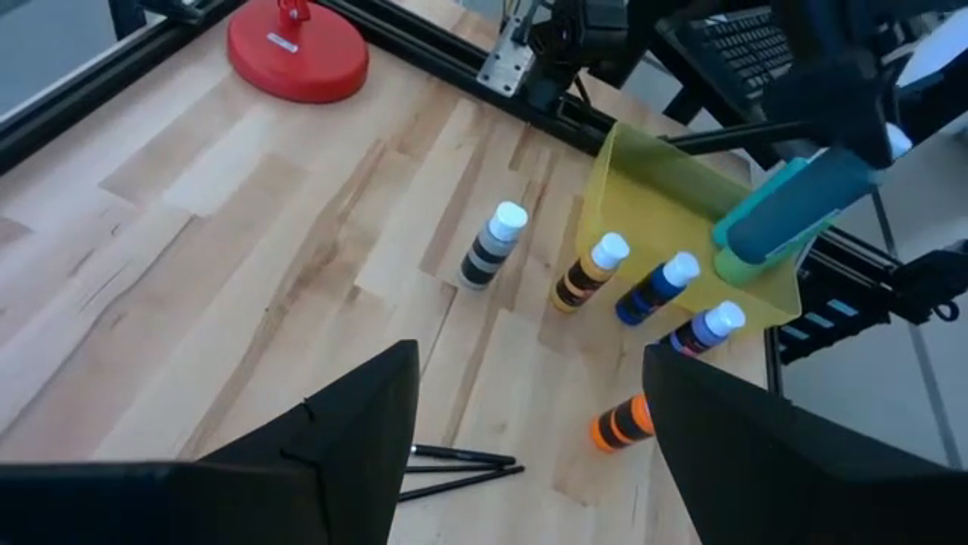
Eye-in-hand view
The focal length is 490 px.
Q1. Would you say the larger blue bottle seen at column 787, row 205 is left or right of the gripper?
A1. Right.

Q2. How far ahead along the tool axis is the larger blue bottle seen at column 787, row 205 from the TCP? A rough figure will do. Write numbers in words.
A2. Three hundred forty-four millimetres.

